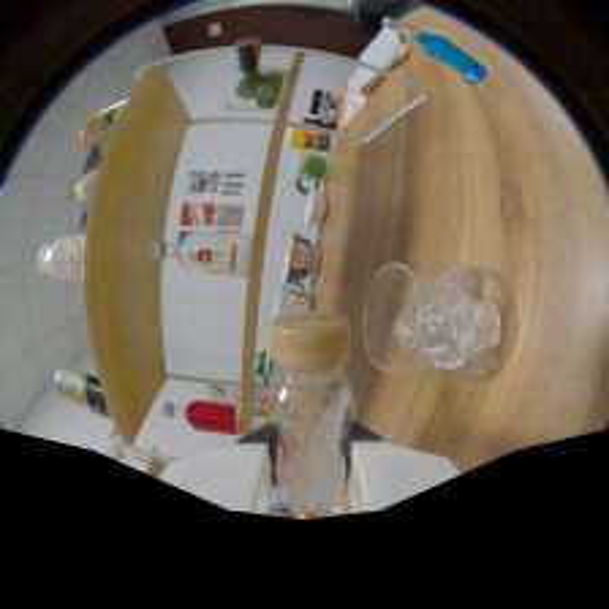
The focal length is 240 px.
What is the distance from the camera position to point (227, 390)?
4.580 feet

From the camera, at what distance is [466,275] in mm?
118

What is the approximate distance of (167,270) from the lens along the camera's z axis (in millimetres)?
1852

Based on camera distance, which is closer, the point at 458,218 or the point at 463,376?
the point at 463,376

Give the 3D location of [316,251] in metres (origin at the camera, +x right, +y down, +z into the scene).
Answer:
(0.034, -0.153, 0.653)

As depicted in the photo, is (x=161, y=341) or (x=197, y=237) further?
(x=161, y=341)

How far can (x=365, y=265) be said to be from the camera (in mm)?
342

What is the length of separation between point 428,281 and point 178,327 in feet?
7.434

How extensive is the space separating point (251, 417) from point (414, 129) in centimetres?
37.6

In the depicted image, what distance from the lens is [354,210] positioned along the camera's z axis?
39.6 cm

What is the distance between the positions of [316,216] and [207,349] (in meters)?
1.889

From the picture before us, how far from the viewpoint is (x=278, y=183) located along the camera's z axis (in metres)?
1.822

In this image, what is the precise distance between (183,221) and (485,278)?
7.029 ft

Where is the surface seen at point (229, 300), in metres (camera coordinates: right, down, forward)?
(-0.656, -0.050, 2.013)

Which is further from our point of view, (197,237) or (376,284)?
(197,237)

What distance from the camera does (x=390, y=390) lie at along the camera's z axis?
0.245 meters

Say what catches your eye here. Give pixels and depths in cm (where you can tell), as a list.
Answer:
- bottle (308, 409): 8.7 cm
- red label (207, 254): 18.4 cm
- worktop (531, 178)
- shelf rack (137, 259): 25.1 cm
- glass (439, 322)

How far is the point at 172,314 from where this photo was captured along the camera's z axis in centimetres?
195.3
